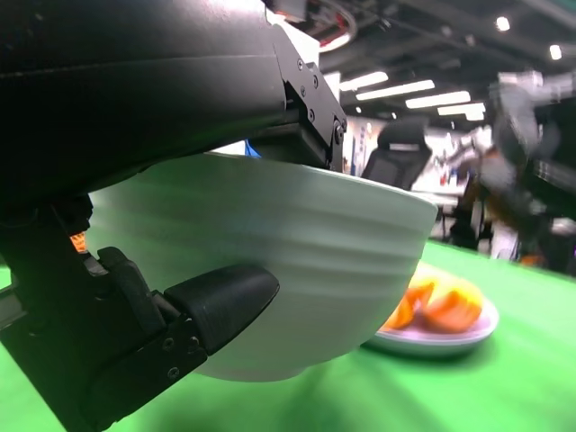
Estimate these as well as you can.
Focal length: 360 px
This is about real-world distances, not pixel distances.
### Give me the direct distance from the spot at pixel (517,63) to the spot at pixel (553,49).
42.0 centimeters

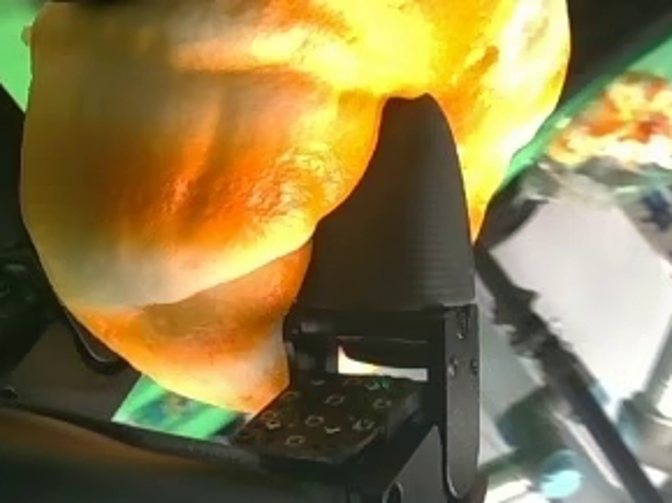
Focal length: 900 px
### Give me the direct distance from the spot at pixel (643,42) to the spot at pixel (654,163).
12.8 centimeters

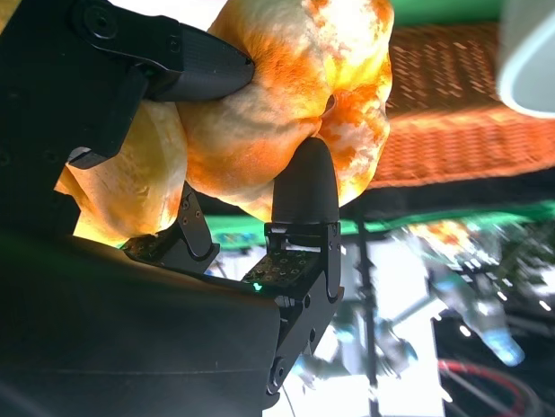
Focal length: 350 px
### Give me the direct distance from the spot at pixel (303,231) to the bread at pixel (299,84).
4.7 centimeters

